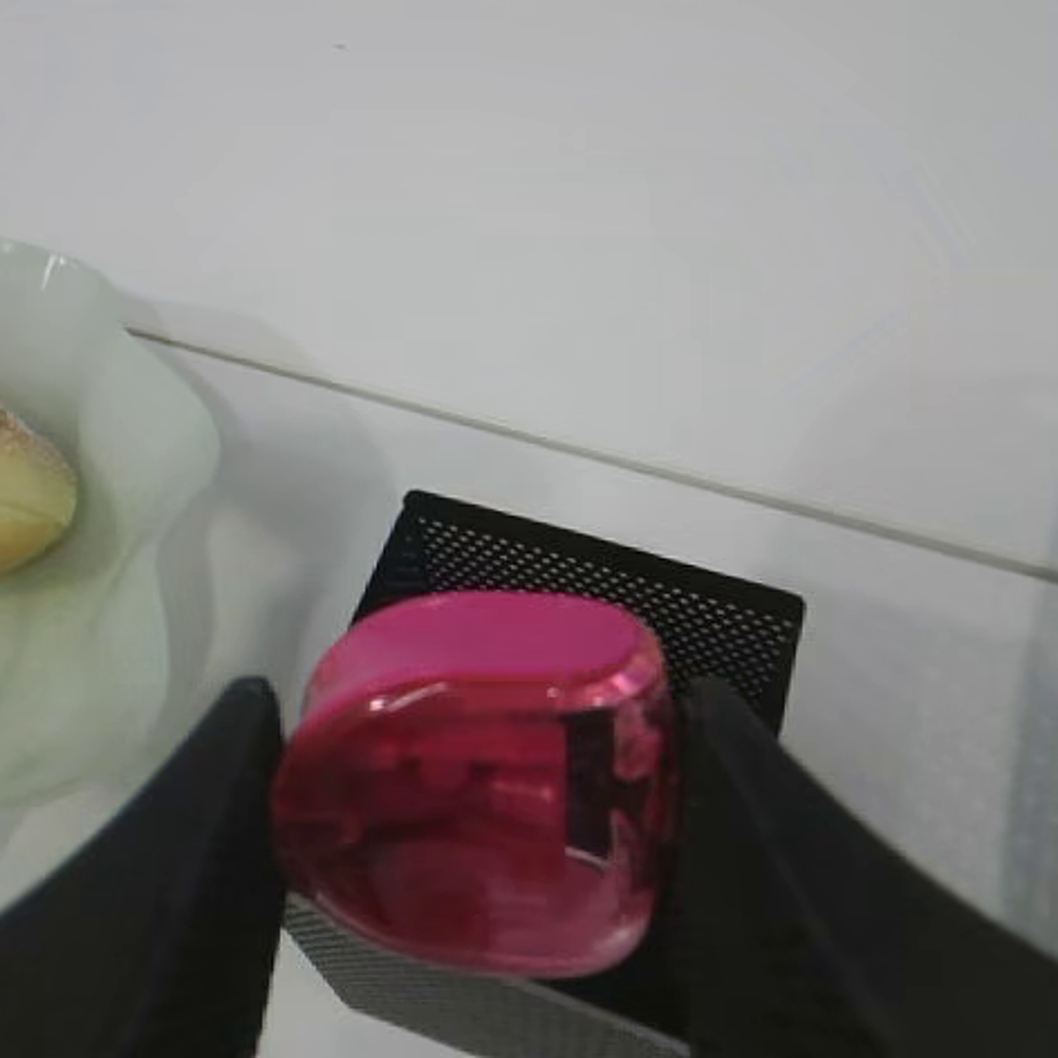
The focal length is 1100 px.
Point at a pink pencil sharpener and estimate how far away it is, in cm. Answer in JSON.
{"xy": [478, 776], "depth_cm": 10.5}
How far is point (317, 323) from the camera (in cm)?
36.7
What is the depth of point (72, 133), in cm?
42.9
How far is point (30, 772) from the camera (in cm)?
26.4
